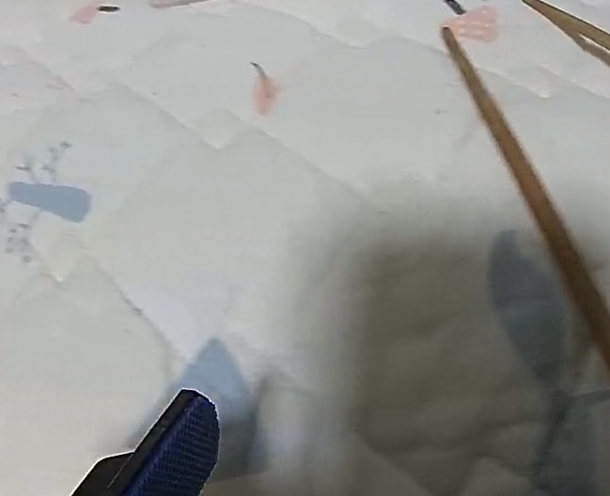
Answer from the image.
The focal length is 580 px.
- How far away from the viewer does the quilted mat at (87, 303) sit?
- Roughly 0.181 meters.
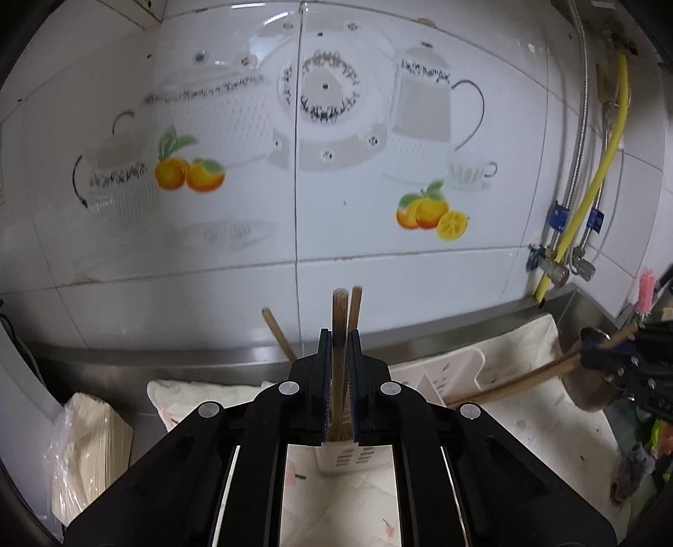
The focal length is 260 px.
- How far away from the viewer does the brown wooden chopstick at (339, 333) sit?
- Roughly 0.122 meters.
